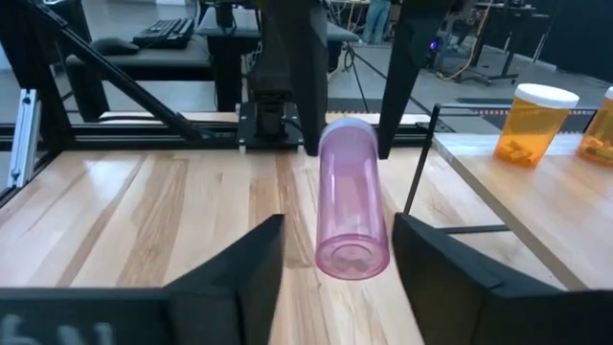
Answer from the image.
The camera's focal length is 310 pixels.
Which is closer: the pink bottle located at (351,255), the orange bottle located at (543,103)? pink bottle
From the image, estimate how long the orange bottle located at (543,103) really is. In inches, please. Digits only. 2.8
